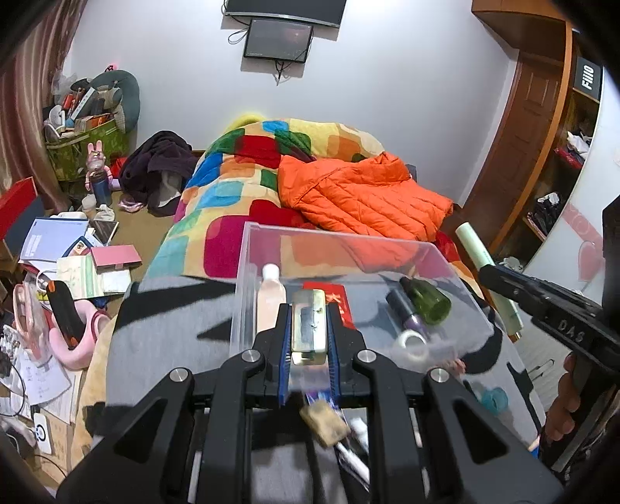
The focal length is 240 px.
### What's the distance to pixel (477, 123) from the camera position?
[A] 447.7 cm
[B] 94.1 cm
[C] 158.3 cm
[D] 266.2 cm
[C] 158.3 cm

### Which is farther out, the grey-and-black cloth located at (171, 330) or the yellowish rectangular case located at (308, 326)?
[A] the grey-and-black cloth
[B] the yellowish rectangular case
[A] the grey-and-black cloth

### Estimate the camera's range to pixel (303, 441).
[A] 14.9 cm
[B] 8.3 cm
[A] 14.9 cm

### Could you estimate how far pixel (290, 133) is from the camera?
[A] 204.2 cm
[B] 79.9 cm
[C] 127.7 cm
[B] 79.9 cm

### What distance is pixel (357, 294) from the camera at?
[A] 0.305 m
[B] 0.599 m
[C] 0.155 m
[A] 0.305 m

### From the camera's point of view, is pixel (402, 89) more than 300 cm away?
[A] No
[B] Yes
[A] No

